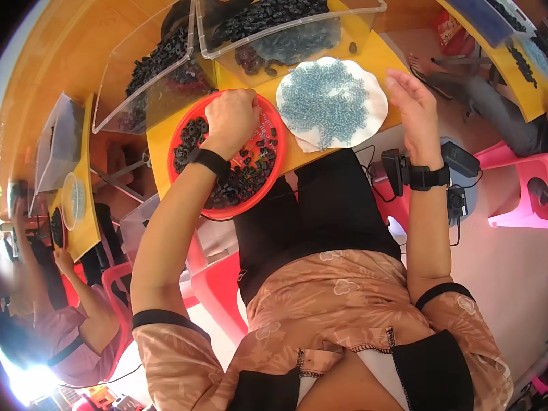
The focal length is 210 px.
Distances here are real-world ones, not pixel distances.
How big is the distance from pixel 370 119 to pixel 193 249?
2.168 ft

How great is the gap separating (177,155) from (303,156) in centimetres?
24.4

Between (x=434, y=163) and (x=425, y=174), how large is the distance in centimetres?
1.9

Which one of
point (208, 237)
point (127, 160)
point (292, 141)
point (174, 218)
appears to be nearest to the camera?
point (174, 218)

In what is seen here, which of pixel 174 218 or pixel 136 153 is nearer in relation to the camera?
pixel 174 218

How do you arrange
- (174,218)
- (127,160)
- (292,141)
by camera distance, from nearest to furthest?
1. (174,218)
2. (292,141)
3. (127,160)

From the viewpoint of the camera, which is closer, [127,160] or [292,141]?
[292,141]

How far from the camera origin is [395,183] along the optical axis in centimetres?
28.1

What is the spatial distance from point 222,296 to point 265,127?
13.79 inches

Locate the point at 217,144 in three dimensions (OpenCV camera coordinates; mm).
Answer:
(-76, -81, 268)

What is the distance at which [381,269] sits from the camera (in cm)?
30.6

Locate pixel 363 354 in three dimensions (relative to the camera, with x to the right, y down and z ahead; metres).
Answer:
(0.086, 0.148, 0.158)

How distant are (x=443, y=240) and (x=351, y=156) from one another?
268mm

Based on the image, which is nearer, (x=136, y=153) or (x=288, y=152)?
(x=288, y=152)

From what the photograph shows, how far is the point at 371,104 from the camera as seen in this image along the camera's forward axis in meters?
0.308

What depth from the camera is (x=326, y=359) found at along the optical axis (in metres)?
0.172

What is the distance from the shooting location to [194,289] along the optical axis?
1.344 feet

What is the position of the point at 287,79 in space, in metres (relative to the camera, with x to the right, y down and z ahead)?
(0.021, -0.226, 0.333)

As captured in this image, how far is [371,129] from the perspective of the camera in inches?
11.92

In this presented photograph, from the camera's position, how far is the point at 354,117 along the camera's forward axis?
31.0 centimetres

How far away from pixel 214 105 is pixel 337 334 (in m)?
0.339

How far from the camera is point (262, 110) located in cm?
36.1

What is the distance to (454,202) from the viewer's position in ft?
1.293
